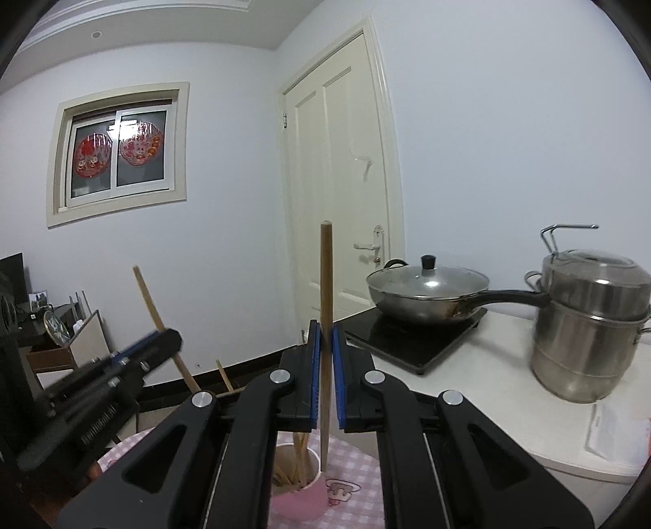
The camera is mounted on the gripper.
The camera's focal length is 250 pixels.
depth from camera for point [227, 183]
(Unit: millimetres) Approximately 1485mm
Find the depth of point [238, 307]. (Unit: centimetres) Approximately 162.3cm
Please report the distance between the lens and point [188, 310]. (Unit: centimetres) Approximately 143.5cm
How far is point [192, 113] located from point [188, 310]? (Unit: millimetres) Approximately 1301mm
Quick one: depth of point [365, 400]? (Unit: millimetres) Approximately 74mm
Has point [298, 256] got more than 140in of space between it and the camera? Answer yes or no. No
